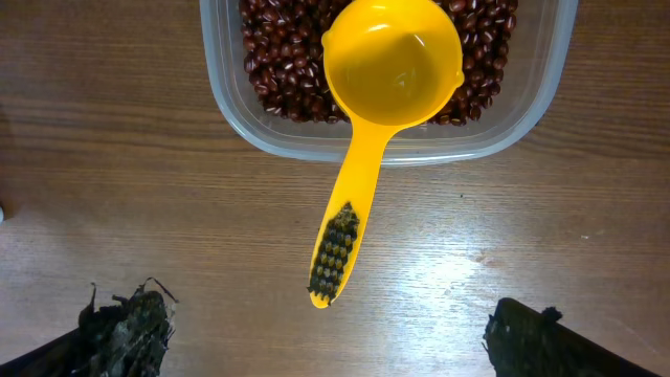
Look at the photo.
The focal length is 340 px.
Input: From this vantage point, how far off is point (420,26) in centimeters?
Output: 15.7 cm
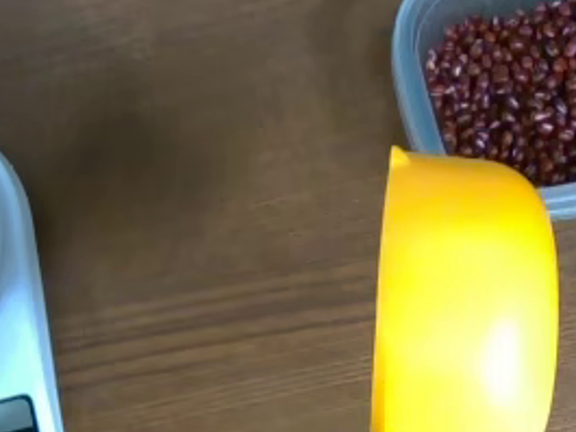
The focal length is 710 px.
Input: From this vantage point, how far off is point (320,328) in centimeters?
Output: 33.8 cm
